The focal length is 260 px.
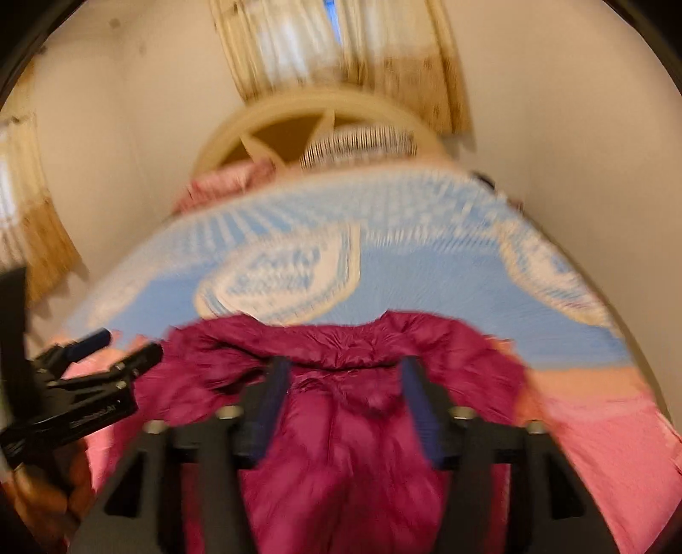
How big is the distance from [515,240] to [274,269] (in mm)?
452

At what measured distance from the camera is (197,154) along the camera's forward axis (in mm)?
1476

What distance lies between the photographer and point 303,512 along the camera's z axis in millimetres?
127

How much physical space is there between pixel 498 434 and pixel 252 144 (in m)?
1.80

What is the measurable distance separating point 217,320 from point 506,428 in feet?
1.11

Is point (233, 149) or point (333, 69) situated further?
point (233, 149)

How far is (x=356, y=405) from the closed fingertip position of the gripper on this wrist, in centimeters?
8.5

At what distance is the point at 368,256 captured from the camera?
442 mm

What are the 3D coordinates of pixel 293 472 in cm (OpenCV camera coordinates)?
(-3.6, 12.6, 15.3)

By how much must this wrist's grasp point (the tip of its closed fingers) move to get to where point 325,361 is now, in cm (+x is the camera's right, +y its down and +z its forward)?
(-1.9, 2.6, 11.2)

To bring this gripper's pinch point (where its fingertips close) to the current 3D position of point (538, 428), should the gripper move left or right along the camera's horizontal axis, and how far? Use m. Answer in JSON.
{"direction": "right", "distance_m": 0.064}

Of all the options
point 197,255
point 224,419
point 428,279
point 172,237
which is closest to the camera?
point 224,419

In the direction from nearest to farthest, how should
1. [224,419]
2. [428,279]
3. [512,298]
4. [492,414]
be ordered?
[224,419] → [492,414] → [512,298] → [428,279]

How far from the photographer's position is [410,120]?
1.24m

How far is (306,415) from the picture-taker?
19.2 cm

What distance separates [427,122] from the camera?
4.089ft

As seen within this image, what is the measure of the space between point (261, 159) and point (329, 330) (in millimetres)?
1510

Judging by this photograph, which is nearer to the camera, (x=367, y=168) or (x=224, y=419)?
(x=224, y=419)

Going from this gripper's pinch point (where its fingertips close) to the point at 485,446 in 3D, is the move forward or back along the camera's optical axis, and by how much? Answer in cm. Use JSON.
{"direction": "back", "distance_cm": 7.2}

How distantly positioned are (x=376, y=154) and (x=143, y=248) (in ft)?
3.83

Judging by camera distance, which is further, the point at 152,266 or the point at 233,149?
the point at 233,149

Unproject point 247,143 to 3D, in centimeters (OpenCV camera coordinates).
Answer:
(-62.4, -97.6, 140.7)

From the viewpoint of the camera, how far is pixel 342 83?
1.17 meters

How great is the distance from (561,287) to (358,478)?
36.9 centimetres

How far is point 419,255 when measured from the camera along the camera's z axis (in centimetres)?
41.6

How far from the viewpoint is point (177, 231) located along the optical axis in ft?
2.97

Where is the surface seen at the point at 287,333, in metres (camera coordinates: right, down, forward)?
(-0.062, 0.042, 0.277)
